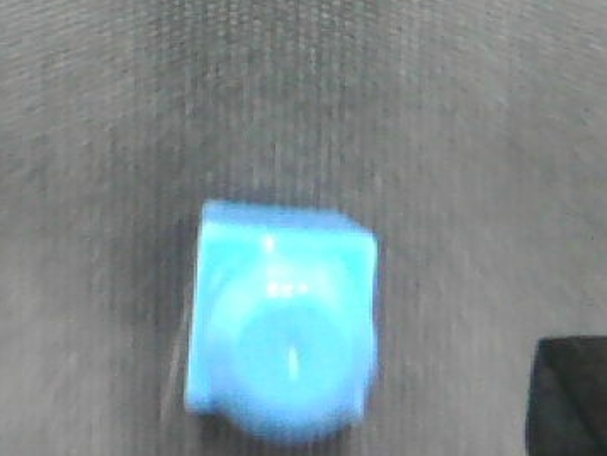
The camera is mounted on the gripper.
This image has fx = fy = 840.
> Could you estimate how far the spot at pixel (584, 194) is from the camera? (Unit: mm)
186 millimeters.
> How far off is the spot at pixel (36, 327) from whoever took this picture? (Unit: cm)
17.8 centimeters.
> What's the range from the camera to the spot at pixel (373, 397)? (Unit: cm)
18.7 centimeters.
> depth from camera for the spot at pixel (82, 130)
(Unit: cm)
17.5 centimeters.
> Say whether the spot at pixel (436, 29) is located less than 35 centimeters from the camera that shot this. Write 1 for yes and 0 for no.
1
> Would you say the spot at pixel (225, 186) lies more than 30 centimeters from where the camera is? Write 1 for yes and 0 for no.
0
